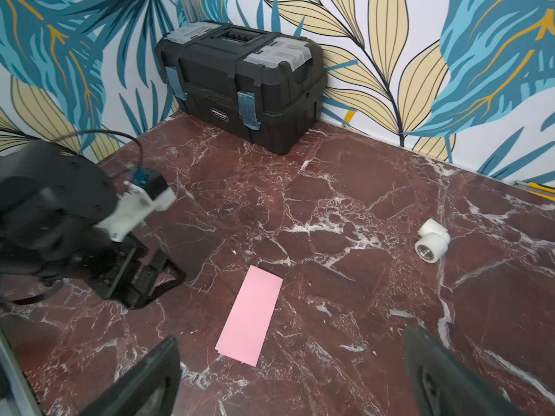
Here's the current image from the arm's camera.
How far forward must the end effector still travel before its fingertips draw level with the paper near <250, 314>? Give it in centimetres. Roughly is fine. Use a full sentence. Counting only the direction the gripper points, the paper near <250, 314> is ahead of the jaw tips by 19 centimetres.
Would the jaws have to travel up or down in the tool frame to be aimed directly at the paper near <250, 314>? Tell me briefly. Go down.
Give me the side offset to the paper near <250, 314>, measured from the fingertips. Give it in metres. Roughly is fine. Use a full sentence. The side offset from the fingertips to the paper near <250, 314> works out to 0.07 metres to the left.
